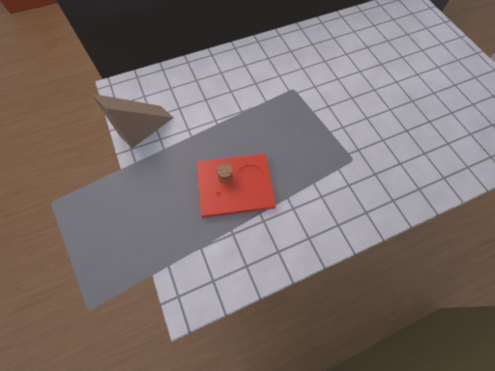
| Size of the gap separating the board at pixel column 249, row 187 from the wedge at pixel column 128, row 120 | 117 millimeters |
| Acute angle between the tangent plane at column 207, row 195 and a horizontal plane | 0 degrees |
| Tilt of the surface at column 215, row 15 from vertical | 0 degrees |
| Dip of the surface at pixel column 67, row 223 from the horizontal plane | 0 degrees |
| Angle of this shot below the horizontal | 66 degrees |
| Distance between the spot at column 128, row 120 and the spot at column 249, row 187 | 244 millimeters |
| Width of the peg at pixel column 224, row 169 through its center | 27 millimeters |
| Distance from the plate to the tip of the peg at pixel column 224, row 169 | 31 millimeters |
